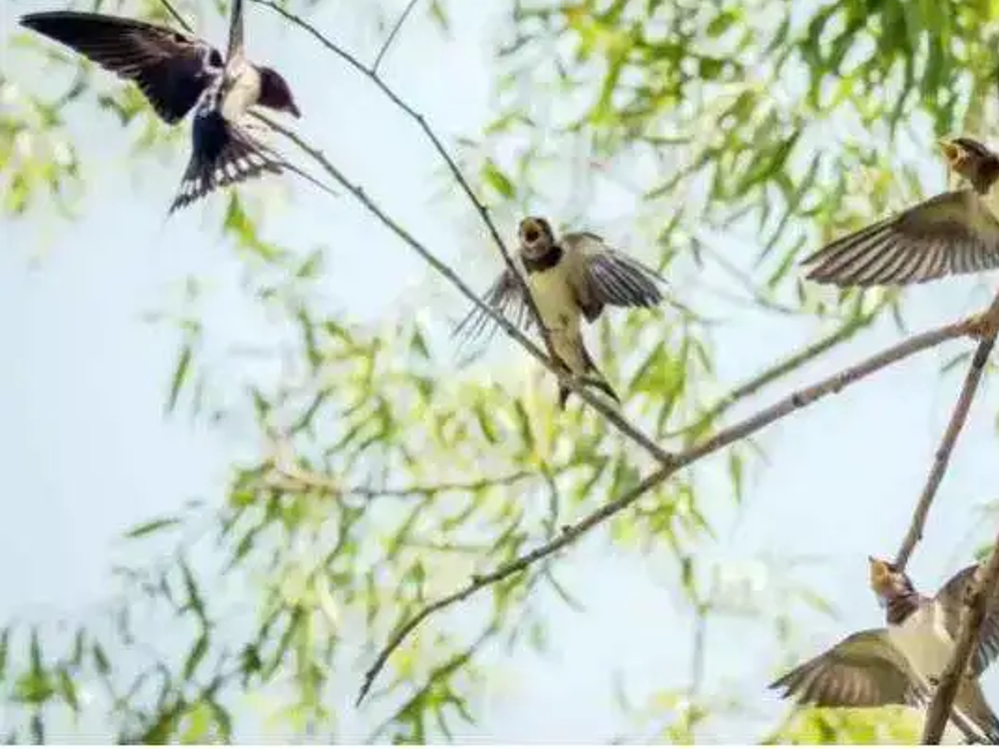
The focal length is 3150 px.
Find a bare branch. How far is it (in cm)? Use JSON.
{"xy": [665, 475], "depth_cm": 192.9}
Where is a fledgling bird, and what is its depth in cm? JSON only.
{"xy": [934, 635], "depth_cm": 218.6}
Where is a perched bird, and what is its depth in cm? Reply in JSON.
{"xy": [966, 211], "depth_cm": 235.5}
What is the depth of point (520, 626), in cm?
283.9
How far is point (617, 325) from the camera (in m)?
2.932
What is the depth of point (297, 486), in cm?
286.9
